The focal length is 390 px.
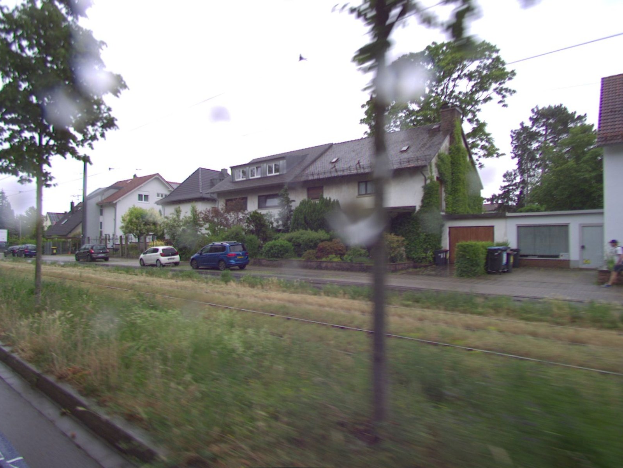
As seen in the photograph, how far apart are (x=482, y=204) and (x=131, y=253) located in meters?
37.1

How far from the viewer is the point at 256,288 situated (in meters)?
14.2

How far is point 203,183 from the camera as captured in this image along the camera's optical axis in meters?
46.7

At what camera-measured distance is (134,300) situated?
34.9 feet

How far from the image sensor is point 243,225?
31194 millimetres

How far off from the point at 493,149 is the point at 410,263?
2635cm

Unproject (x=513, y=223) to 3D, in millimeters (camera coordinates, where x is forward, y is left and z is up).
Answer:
(23236, -11661, 601)

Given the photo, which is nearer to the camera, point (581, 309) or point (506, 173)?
point (581, 309)

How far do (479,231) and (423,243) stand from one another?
3376 mm

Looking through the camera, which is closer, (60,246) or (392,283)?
(392,283)

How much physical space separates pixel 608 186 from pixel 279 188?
1301 inches

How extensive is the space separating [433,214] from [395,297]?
48.3 ft

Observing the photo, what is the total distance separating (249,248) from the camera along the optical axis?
1079 inches

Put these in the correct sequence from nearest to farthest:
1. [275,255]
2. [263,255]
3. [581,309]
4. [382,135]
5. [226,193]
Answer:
[382,135], [581,309], [275,255], [263,255], [226,193]

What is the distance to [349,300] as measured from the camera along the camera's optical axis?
11.4 m

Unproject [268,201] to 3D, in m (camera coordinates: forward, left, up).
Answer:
(36.09, 4.00, 2.92)

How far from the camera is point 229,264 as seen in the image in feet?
75.4

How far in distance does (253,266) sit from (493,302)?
765 inches

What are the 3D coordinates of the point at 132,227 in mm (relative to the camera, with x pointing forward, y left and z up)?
(40446, 19032, 702)

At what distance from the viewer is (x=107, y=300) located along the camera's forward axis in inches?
395

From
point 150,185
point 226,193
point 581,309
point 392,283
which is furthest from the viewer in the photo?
point 150,185

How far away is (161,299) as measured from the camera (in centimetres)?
1103

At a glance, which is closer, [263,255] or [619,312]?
[619,312]
